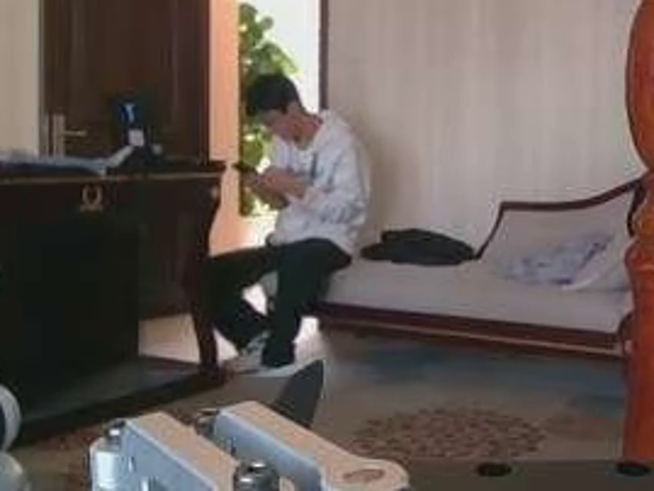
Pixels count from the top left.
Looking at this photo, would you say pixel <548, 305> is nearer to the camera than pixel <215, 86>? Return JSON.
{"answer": true}
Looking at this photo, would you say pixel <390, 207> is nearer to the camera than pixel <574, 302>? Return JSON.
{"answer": false}
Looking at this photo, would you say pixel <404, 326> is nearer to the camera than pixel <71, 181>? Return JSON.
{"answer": false}
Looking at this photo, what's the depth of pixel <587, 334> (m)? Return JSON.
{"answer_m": 3.15}
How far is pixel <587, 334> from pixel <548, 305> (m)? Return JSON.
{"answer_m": 0.17}
